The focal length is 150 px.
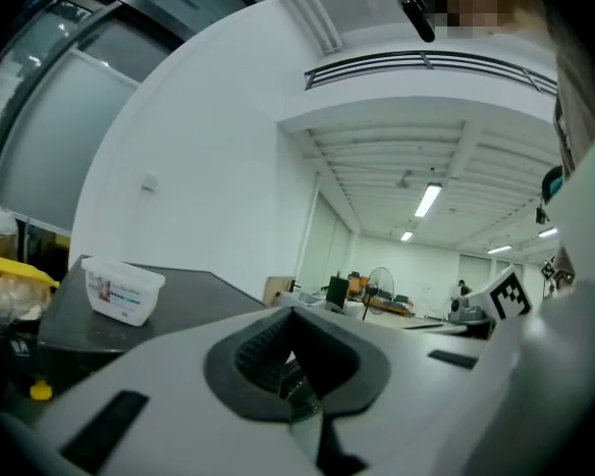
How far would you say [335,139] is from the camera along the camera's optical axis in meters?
1.816

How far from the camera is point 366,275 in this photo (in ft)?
17.159

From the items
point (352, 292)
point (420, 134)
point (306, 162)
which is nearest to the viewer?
point (420, 134)

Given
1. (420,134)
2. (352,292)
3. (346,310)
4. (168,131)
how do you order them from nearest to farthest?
1. (168,131)
2. (420,134)
3. (346,310)
4. (352,292)

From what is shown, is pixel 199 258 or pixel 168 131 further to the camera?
pixel 199 258

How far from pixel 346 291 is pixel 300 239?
59.58 inches

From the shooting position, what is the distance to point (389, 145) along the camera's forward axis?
1.587m

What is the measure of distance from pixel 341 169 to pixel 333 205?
1.116 m

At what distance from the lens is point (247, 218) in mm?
1355

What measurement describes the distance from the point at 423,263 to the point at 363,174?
4.166 m

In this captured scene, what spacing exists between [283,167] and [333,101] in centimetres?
86.7

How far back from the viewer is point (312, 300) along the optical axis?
1.948 metres

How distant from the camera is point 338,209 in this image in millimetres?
3753

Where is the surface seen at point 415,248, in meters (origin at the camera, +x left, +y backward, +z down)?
(-4.057, -4.597, 0.380)

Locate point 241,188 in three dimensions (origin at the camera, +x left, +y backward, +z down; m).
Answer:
(0.483, -1.246, -0.436)

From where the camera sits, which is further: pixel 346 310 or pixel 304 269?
pixel 346 310

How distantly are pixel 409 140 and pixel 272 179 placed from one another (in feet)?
5.483

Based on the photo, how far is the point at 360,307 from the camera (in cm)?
349.3

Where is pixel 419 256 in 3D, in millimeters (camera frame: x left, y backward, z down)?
(-4149, -4484, 655)

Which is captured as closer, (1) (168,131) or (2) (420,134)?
(1) (168,131)

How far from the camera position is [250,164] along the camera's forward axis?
1.266 meters

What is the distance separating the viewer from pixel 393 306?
4.465 m

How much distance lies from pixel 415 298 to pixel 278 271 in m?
5.095
